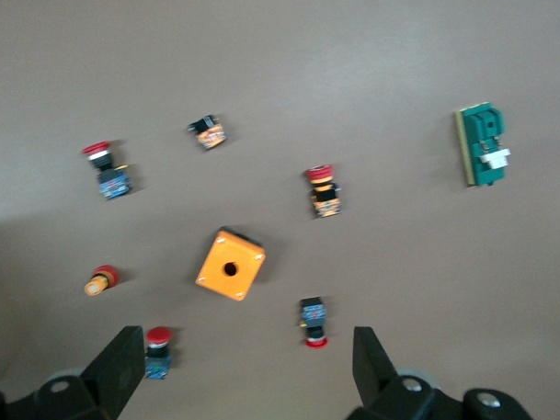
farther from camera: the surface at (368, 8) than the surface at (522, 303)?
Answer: no
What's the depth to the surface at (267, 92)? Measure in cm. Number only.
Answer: 52.4
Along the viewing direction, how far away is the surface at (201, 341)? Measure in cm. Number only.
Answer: 59.4
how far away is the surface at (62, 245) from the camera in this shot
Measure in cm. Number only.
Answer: 54.3
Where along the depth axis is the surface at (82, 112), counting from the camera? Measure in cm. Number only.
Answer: 50.8
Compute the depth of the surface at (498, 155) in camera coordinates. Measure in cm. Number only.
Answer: 53.0
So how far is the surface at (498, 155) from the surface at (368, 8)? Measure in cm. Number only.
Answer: 28.8
